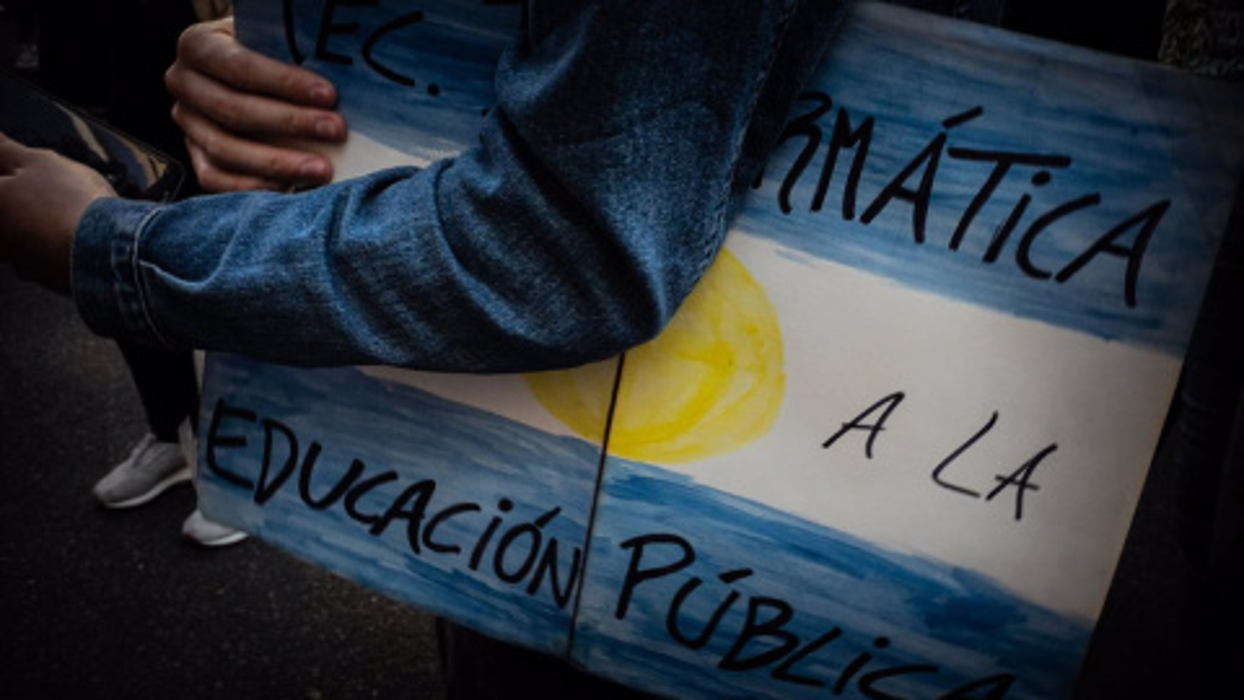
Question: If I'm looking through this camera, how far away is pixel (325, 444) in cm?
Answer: Its depth is about 92.9 cm.

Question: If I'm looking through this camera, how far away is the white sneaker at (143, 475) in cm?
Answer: Its depth is about 203.3 cm.

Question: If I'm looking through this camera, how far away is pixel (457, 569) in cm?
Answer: Its depth is about 91.8 cm.

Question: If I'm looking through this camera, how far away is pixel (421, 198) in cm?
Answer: Its depth is about 69.0 cm.

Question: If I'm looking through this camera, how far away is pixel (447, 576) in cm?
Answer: Its depth is about 92.3 cm.

